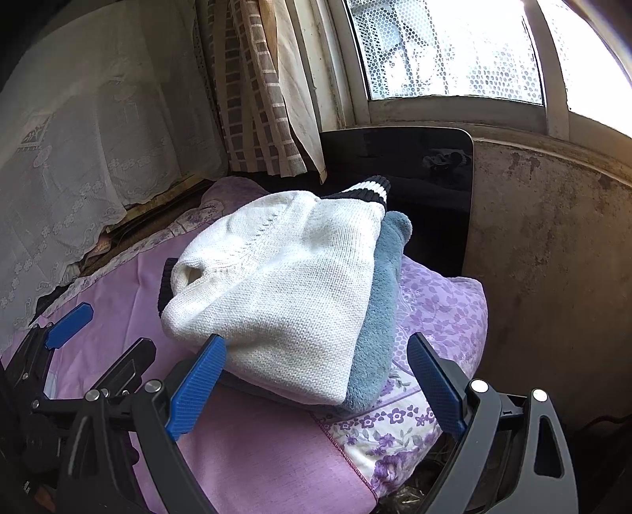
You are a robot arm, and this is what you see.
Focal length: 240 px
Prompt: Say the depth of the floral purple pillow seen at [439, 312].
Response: 25.1 cm or so.

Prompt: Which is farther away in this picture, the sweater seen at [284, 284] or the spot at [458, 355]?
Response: I'd go with the spot at [458, 355].

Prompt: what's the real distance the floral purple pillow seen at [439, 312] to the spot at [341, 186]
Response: roughly 45.7 cm

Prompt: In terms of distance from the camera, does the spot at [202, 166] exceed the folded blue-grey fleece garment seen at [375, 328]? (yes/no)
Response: yes

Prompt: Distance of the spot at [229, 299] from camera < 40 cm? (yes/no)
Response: yes

